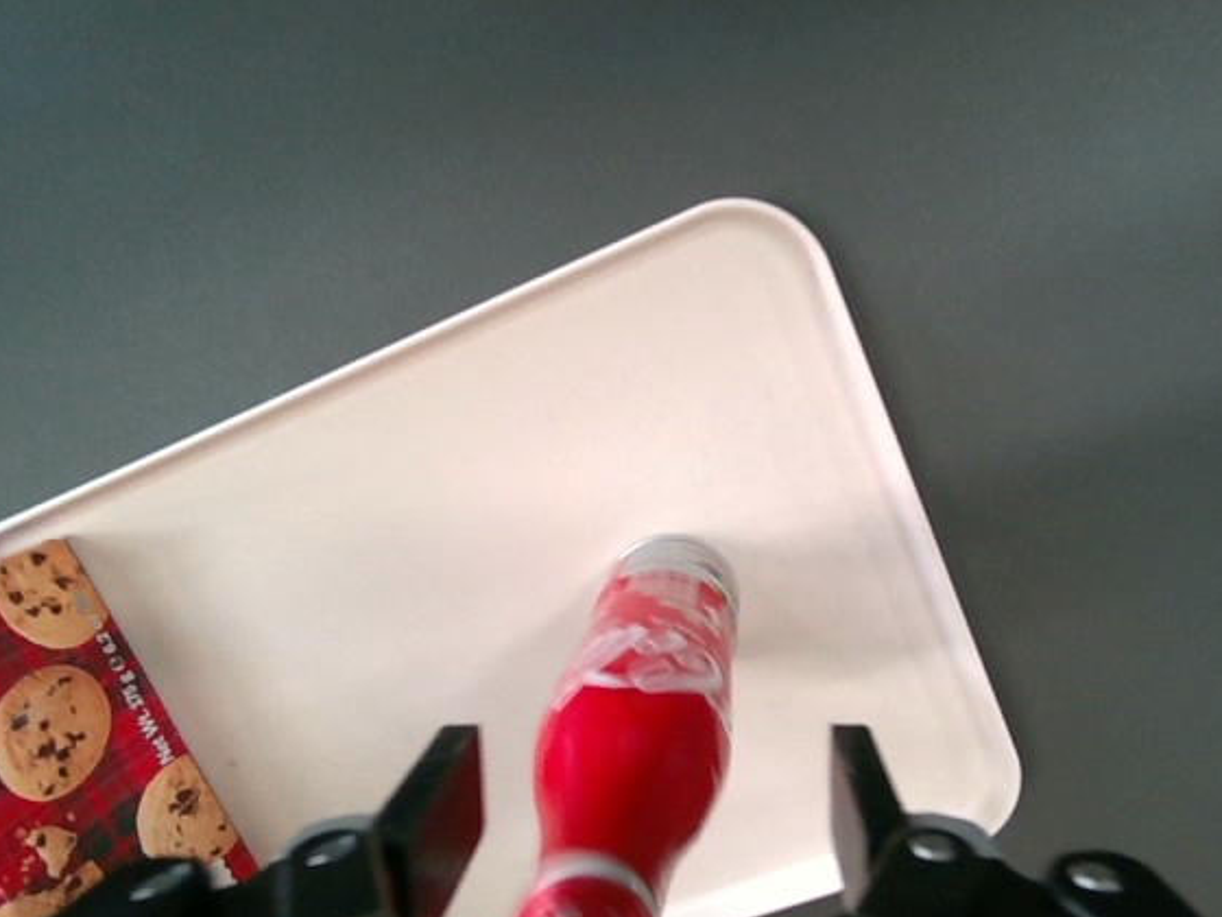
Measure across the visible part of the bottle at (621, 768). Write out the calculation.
True size ≈ 3.9 cm
Edges: (535, 755), (720, 783)
Apparent size = √((720 − 535)² + (783 − 755)²) = 187 px
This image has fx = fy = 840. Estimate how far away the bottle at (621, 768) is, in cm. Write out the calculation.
Depth = focal length × true size ÷ apparent size = 840 × 3.9 ÷ 187 = 17.5 cm
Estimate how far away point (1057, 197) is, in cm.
28.3
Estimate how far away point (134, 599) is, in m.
0.33
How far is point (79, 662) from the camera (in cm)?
31.4
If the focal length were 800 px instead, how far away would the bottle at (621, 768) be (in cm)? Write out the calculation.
Depth = focal length × true size ÷ apparent size = 800 × 3.9 ÷ 187 = 16.7 cm
